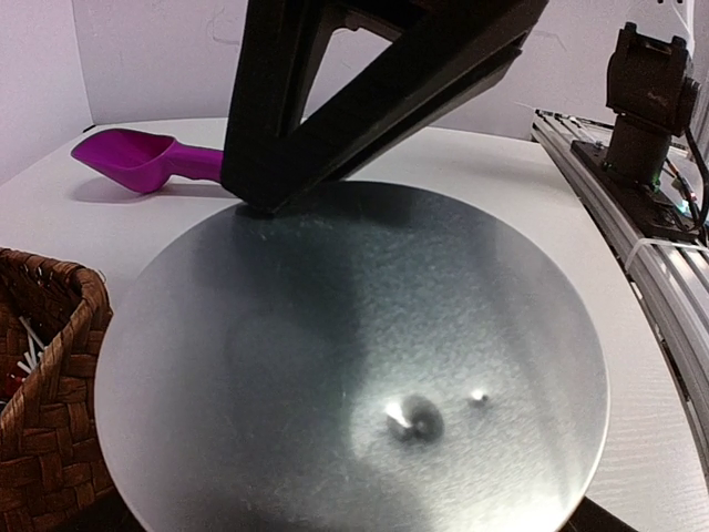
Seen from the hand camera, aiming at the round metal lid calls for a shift up.
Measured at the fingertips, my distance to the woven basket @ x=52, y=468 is 8 cm.
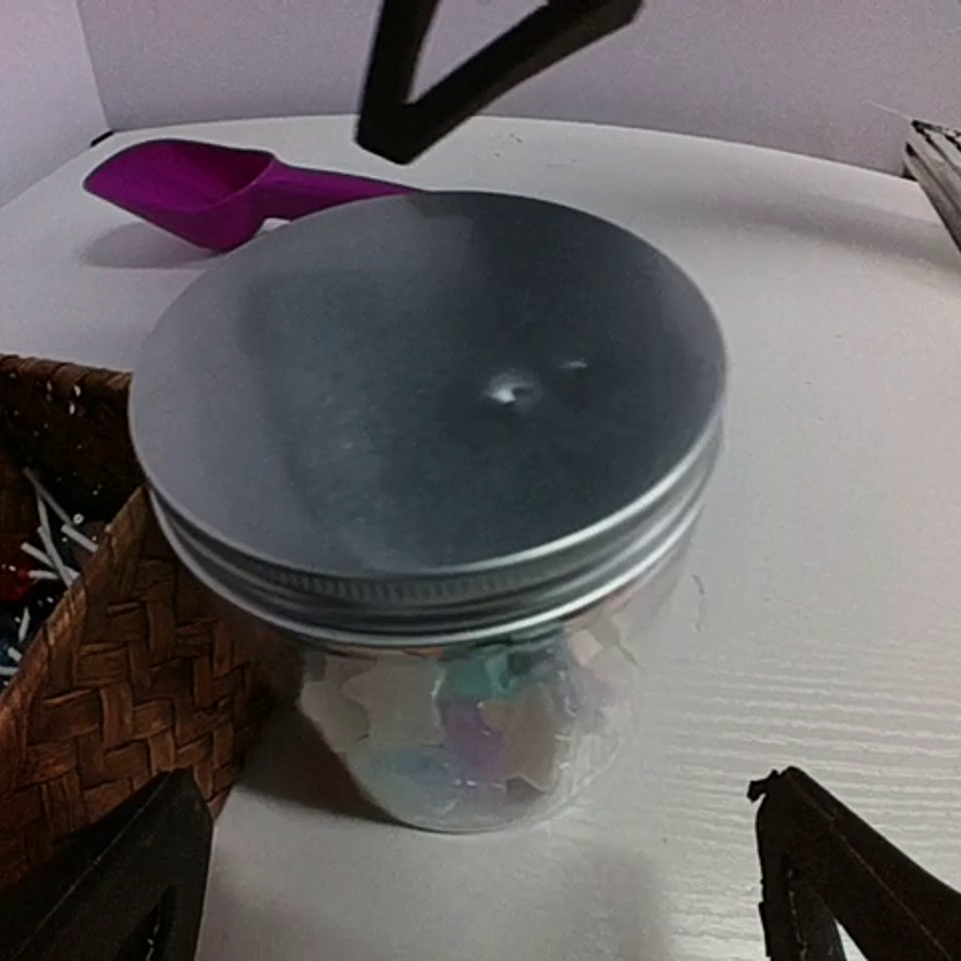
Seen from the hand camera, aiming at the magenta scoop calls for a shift up.
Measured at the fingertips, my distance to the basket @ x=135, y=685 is 6 cm.
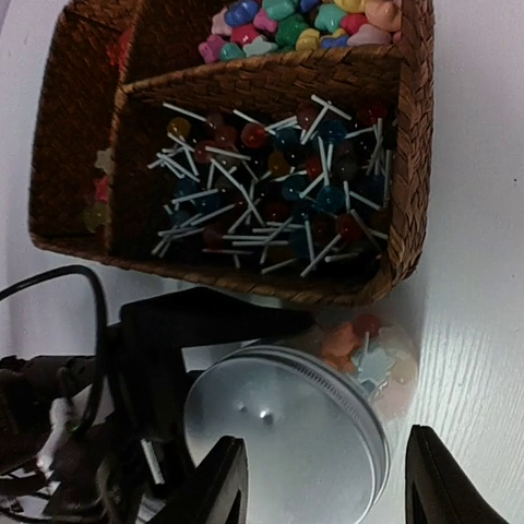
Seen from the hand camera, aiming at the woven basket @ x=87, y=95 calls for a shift up.
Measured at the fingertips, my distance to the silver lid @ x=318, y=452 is 3 cm.
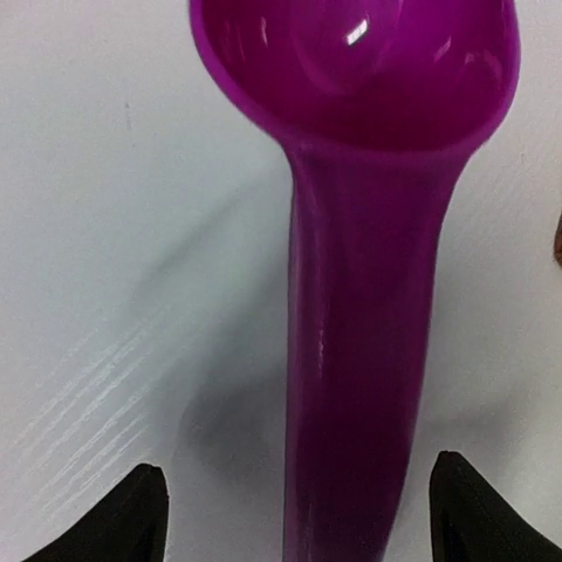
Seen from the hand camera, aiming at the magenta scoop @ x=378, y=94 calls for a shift up.
